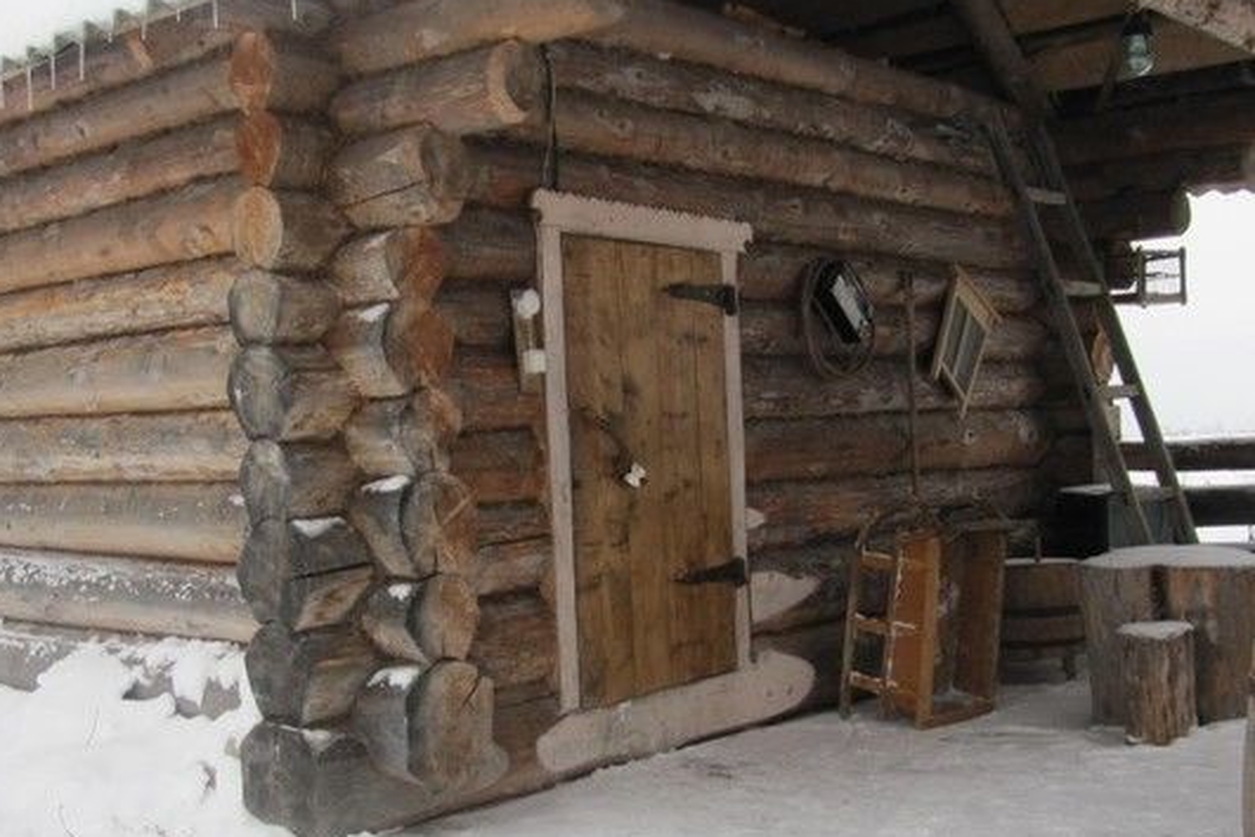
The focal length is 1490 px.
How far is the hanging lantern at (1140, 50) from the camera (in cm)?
688.3
